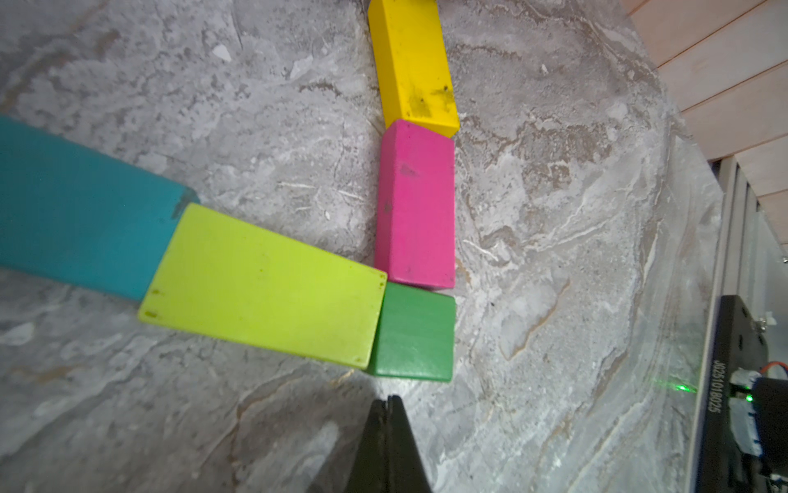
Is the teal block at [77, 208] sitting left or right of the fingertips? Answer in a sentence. The side of the gripper that the teal block at [77, 208] is on is the left.
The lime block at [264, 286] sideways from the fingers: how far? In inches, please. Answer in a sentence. In the left-right direction, the lime block at [264, 286] is displaced from the claw by 1.3in to the left.
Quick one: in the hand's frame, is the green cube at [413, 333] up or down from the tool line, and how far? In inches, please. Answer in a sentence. In the gripper's own frame, the vertical correction needed to align with the green cube at [413, 333] is 0.9in up.
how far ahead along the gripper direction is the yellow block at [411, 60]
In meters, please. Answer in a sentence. Along the tool axis, the yellow block at [411, 60] sits beyond the tool tip by 0.073m.
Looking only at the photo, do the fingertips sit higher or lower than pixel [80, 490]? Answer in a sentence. The fingertips are higher in the photo.
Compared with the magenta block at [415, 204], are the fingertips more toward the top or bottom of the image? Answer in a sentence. The fingertips are nearer the bottom of the image than the magenta block at [415, 204].
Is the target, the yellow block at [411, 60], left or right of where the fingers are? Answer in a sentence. With respect to the fingers, the yellow block at [411, 60] is located on the right.
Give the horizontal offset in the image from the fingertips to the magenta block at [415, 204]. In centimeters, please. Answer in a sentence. To line the gripper up with the magenta block at [415, 204], it needs to move 1.1cm to the right.
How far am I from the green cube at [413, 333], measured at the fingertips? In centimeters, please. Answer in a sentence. The gap between the jaw tips and the green cube at [413, 333] is about 2.7cm.
